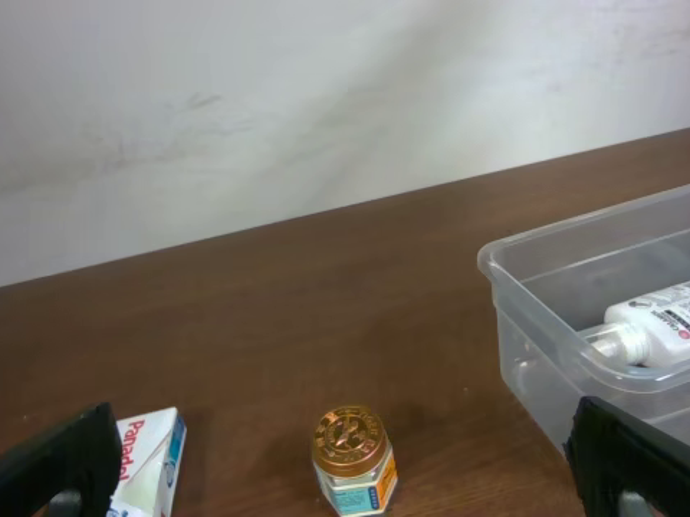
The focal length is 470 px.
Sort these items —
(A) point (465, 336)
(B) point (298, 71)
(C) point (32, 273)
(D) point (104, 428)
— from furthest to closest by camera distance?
1. (C) point (32, 273)
2. (B) point (298, 71)
3. (A) point (465, 336)
4. (D) point (104, 428)

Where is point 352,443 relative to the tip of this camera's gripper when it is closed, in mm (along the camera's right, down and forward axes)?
(4, 61, 143)

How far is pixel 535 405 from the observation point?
0.28 metres

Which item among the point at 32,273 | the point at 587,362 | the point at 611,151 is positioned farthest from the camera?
the point at 611,151

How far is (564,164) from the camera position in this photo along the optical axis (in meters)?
0.64

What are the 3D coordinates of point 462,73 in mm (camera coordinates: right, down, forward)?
(149, -236, 592)

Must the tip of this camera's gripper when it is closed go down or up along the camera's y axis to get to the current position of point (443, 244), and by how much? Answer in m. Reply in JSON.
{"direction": "up", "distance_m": 0.049}

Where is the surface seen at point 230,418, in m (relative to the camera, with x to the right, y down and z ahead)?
(-0.083, 0.116, 0.338)

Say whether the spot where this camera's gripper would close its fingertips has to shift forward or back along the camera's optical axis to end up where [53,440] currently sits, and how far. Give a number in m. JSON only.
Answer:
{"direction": "back", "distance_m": 0.019}

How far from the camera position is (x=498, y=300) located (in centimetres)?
27.7

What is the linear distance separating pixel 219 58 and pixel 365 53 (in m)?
0.17

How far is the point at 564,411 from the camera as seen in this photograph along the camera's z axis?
0.24m

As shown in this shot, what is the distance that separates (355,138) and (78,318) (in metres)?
0.39

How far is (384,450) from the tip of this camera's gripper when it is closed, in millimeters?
162

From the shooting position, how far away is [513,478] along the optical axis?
0.852 feet

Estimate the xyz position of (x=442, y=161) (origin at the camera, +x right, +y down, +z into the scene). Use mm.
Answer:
(133, -133, 639)

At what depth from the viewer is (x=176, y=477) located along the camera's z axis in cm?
29.3

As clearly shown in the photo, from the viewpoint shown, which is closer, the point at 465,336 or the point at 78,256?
the point at 465,336

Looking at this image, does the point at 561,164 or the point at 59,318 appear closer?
the point at 59,318

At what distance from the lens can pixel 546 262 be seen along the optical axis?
1.005 feet

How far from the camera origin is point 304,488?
277 mm

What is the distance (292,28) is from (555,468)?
0.51 m

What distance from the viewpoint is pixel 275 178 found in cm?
60.8

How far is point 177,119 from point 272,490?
439 millimetres

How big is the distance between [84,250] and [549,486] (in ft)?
1.92

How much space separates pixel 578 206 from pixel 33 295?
0.66m

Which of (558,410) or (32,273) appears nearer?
(558,410)
